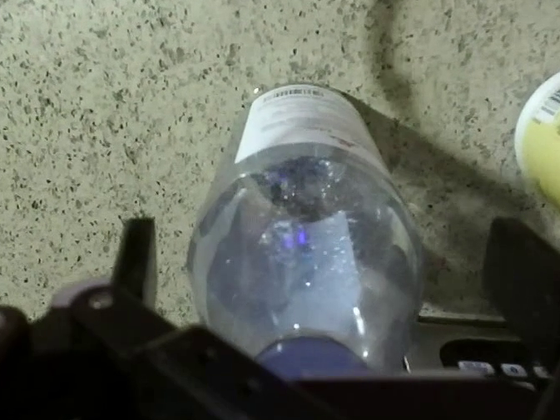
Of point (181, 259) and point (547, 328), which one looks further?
point (181, 259)

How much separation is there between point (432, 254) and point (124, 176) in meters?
0.201

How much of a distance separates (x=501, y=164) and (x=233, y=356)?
320 mm

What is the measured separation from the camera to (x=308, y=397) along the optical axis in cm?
8.4

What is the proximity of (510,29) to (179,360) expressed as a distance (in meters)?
0.320

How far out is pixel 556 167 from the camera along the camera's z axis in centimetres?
31.1

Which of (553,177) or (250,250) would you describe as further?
(553,177)

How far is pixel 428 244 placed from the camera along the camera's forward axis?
39.6cm

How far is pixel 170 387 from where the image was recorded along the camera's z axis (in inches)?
3.43

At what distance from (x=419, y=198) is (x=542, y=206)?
72mm

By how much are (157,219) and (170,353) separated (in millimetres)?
308

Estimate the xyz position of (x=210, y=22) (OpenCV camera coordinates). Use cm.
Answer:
(-4.0, -10.9, 34.9)

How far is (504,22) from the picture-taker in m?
0.349

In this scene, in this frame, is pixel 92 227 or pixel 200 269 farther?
pixel 92 227

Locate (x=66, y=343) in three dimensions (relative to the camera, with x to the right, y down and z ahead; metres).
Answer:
(-0.039, 0.024, 0.108)

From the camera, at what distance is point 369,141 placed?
0.277 metres

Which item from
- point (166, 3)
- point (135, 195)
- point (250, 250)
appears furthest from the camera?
point (135, 195)

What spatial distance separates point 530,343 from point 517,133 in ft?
0.782

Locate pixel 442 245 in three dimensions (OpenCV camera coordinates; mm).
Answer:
(100, 22, 397)

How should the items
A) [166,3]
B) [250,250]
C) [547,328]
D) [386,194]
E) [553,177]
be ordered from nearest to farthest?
[547,328] < [250,250] < [386,194] < [553,177] < [166,3]

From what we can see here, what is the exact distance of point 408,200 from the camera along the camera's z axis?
386 mm

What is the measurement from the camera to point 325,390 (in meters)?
0.096

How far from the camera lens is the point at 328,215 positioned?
194 millimetres
